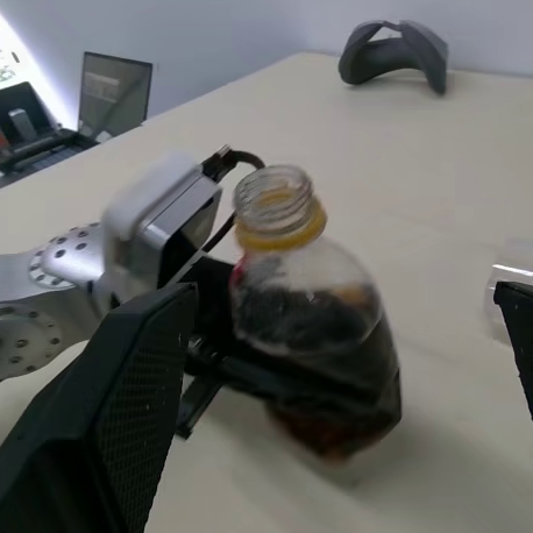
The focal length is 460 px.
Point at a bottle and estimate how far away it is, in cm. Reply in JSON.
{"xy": [307, 306], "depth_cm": 15.7}
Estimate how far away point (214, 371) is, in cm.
19.9
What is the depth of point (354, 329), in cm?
16.6
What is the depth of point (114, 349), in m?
0.068
